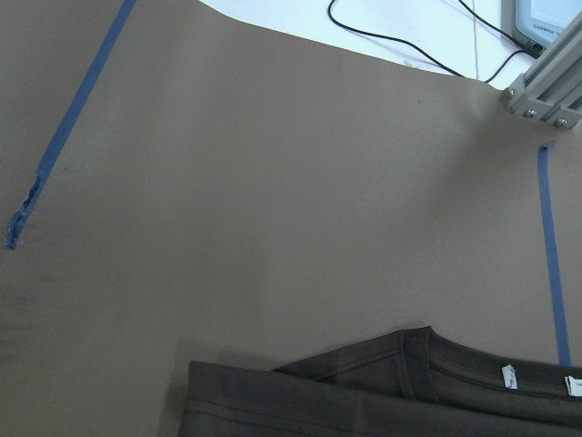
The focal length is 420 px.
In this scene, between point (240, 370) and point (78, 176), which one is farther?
point (78, 176)

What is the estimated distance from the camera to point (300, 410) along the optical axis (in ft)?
0.86

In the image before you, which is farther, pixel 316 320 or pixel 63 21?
pixel 63 21

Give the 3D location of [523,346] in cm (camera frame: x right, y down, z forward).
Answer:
(17.0, 9.2, 30.9)

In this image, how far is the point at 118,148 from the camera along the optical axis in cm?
31.7

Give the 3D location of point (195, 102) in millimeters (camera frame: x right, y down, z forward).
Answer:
(-78, -97, 347)

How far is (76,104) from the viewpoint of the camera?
0.33m

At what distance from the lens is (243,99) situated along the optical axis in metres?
0.36

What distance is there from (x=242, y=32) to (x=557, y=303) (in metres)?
0.35

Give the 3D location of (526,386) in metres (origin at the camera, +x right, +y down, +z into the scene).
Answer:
(0.165, 0.116, 0.295)

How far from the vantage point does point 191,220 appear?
0.30 m

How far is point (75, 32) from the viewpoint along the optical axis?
14.00 inches

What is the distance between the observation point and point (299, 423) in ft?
0.85

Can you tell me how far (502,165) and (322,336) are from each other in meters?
0.23

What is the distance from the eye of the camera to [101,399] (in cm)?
24.7

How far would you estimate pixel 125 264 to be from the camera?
0.927 feet

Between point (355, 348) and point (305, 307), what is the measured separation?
43 millimetres

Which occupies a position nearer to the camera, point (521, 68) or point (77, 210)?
point (77, 210)

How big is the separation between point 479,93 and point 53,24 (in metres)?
0.39

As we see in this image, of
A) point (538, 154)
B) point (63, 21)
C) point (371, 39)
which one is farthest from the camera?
point (371, 39)

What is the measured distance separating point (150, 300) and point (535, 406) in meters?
0.27

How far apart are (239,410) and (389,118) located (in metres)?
0.27

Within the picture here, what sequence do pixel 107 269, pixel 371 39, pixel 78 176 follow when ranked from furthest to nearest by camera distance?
pixel 371 39
pixel 78 176
pixel 107 269
